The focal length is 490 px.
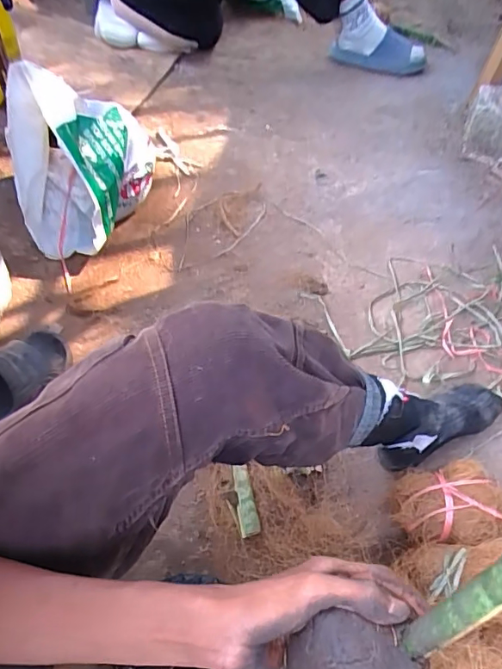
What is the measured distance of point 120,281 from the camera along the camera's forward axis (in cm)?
95.5

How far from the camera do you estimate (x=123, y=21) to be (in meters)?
1.57

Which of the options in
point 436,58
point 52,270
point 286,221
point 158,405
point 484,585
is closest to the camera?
point 484,585

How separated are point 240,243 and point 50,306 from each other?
0.40 metres

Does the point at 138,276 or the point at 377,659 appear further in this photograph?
the point at 138,276

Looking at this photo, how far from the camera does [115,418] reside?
350 millimetres

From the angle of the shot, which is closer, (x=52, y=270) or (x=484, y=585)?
(x=484, y=585)

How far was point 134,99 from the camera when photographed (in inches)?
54.74

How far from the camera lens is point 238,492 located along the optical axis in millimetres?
683

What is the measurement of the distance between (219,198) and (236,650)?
0.98 meters

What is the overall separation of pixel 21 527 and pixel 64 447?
0.08 m

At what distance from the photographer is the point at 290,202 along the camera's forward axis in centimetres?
118.9

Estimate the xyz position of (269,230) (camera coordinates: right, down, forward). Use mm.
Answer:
(37, -203, 1091)

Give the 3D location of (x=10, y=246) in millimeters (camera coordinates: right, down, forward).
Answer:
(-472, -160, 996)

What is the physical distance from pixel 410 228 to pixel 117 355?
935 mm

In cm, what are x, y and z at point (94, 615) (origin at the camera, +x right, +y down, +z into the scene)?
(-11.0, 19.6, 31.0)

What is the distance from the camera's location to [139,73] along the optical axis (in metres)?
1.42

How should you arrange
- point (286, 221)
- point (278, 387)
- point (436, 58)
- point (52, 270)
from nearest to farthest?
point (278, 387) → point (52, 270) → point (286, 221) → point (436, 58)

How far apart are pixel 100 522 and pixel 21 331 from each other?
23.06 inches

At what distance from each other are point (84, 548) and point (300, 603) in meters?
0.20

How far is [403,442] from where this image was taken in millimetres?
677

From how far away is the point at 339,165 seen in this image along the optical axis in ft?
4.25

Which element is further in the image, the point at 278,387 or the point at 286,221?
the point at 286,221
